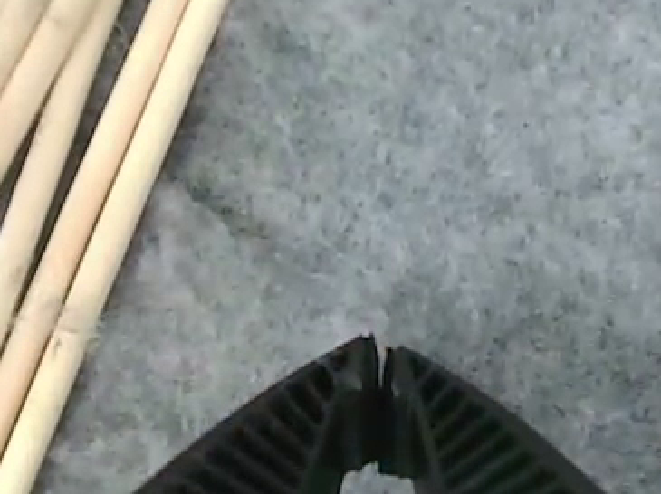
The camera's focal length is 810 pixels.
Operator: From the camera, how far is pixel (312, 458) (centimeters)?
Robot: About 10.2 cm from the camera.
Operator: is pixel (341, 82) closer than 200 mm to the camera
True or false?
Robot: True.
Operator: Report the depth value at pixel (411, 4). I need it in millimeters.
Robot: Depth: 146 mm.
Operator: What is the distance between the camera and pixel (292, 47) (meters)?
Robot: Roughly 0.147 m from the viewpoint.
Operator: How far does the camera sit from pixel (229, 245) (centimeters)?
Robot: 14.5 cm from the camera.
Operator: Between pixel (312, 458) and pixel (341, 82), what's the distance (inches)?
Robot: It comes to 2.8 in.
